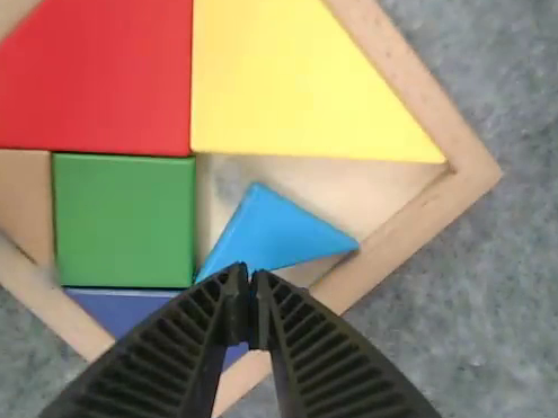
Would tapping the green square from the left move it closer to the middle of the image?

yes

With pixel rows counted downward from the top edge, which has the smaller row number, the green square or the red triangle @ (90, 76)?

the red triangle

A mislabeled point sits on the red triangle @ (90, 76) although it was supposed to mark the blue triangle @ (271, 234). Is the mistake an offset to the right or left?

left

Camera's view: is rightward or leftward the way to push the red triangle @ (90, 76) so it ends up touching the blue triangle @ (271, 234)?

rightward

